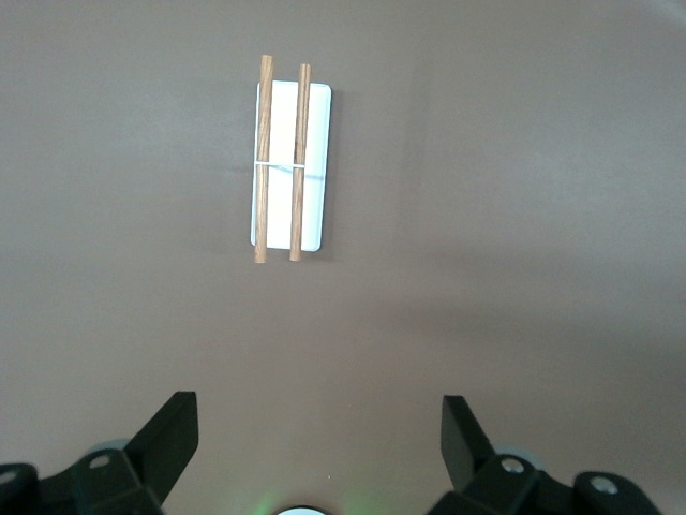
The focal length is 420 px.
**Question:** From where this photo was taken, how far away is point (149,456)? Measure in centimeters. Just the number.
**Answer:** 11.7

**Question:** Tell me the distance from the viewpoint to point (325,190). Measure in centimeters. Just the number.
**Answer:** 62.3

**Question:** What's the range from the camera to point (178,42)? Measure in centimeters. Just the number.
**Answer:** 59.1

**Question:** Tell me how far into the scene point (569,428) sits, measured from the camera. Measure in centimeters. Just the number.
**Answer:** 68.1

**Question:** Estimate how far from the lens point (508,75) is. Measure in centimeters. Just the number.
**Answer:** 59.0

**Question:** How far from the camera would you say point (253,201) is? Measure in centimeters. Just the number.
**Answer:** 61.8

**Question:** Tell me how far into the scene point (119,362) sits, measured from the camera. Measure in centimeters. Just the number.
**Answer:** 67.6

